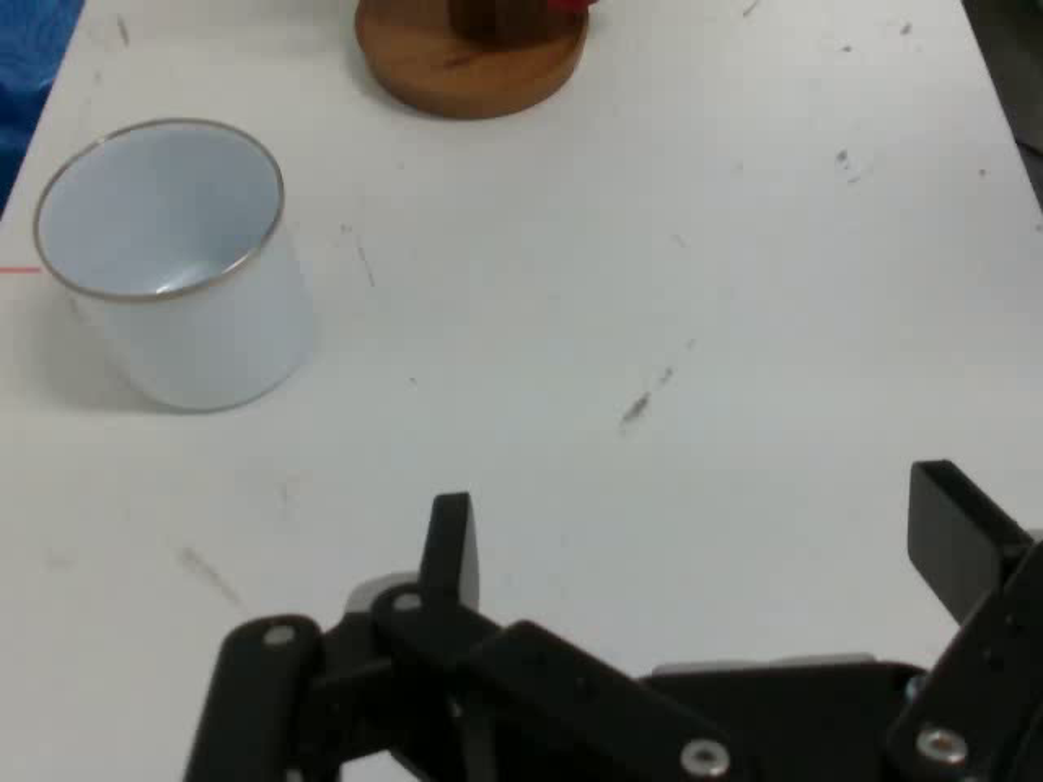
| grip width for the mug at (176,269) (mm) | 101 |
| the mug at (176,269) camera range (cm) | 52.0 |
